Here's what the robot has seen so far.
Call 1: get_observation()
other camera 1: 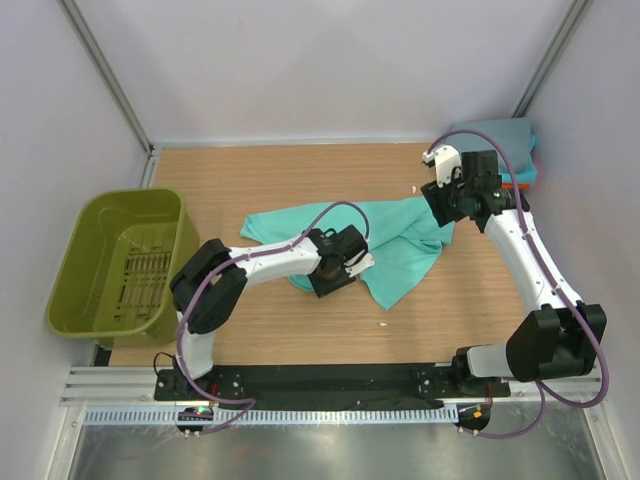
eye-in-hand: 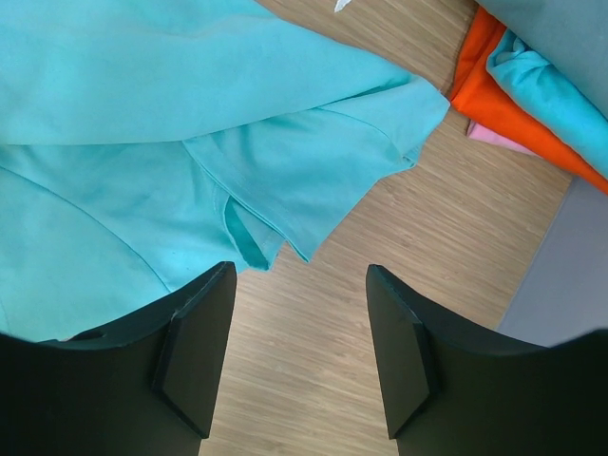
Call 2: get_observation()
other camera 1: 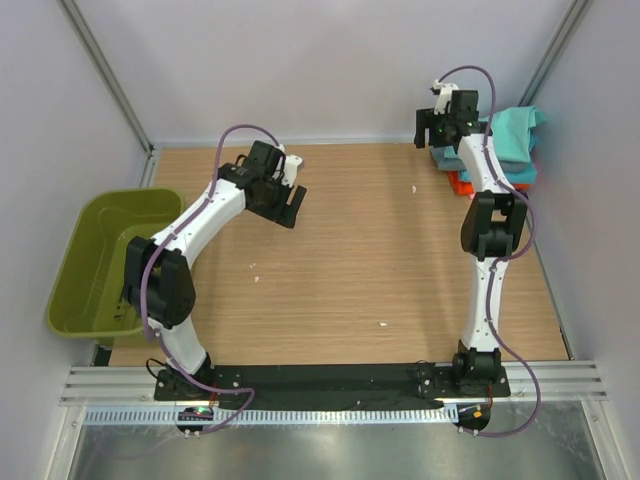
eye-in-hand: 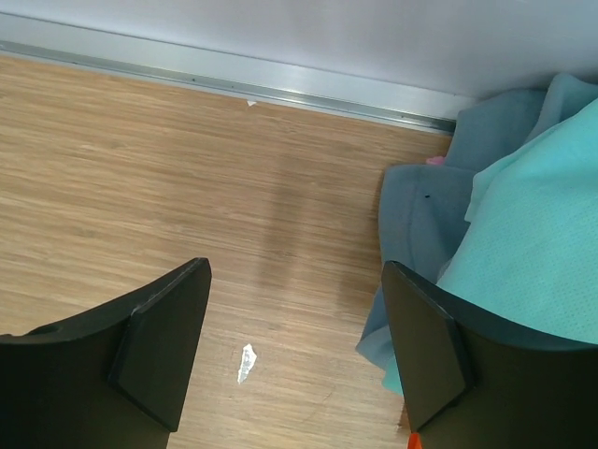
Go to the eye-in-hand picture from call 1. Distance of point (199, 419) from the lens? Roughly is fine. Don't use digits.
ten centimetres
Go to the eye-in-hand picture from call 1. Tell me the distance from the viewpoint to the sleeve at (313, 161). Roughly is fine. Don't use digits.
thirty-two centimetres
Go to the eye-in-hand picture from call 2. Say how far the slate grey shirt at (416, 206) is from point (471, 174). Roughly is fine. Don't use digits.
four centimetres
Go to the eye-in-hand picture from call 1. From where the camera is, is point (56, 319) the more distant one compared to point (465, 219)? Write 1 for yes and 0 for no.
0
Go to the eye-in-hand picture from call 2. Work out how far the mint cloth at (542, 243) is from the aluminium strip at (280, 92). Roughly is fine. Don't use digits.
twenty centimetres
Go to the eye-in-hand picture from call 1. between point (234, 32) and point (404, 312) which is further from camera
point (234, 32)
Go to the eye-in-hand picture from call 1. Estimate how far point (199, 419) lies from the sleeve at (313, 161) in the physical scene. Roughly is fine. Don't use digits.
twenty-five centimetres
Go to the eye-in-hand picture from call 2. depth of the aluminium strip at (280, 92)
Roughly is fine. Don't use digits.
twenty-seven centimetres
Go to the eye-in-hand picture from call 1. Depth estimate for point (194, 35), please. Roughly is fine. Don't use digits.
twenty-eight centimetres
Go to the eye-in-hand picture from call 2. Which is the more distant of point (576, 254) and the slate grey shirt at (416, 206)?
the slate grey shirt at (416, 206)
